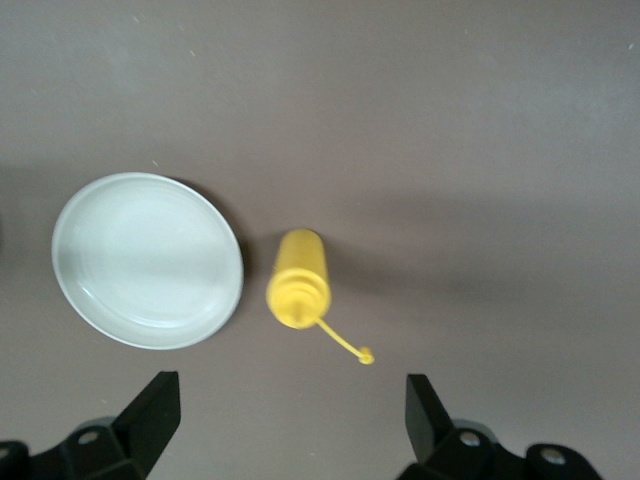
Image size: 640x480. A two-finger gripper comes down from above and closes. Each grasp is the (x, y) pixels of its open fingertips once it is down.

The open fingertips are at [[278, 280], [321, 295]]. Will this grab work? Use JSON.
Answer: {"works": false, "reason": "too_narrow"}

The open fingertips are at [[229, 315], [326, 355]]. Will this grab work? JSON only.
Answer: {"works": false, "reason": "misses"}

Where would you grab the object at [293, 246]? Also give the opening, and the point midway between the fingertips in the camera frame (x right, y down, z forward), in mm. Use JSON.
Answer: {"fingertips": [[275, 319], [333, 260]], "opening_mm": 71, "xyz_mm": [-15, 40, 315]}

